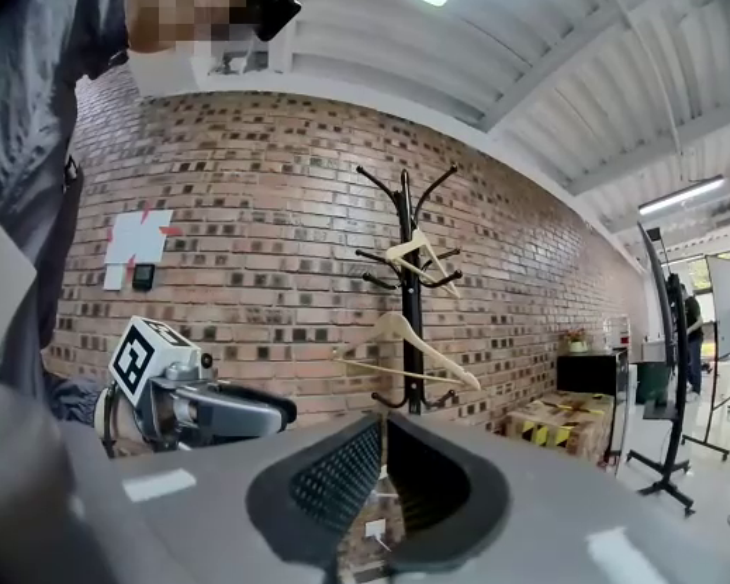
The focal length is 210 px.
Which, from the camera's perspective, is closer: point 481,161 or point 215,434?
point 215,434

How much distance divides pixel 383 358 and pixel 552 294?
130.6 centimetres

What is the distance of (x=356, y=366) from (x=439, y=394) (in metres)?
0.38

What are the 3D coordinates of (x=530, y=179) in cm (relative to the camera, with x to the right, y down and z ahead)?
(133.7, -96.8, 138.1)

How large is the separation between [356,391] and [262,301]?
0.44 metres

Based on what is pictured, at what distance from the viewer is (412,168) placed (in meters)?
0.97

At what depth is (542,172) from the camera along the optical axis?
4.988 feet

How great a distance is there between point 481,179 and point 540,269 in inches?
27.68

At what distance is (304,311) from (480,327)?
0.77 m

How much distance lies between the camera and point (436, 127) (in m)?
1.12

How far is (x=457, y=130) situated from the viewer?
1192 mm

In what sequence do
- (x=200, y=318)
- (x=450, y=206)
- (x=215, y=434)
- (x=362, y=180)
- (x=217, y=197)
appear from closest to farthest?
(x=215, y=434) → (x=200, y=318) → (x=217, y=197) → (x=362, y=180) → (x=450, y=206)

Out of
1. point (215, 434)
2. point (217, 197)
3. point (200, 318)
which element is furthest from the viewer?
point (217, 197)

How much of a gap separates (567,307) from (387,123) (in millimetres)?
1744

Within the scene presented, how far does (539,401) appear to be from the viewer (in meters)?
0.88

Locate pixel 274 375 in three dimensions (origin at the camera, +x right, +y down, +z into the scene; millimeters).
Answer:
(-292, 260, 630)

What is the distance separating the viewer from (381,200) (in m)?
0.88

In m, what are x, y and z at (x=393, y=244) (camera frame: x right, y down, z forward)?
(0.111, -0.193, 0.846)

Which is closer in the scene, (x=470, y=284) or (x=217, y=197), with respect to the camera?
(x=217, y=197)

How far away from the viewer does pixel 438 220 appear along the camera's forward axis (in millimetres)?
948

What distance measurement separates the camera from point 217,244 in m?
0.66

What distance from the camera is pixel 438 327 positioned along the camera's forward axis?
2.734 ft

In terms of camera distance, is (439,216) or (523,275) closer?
(439,216)
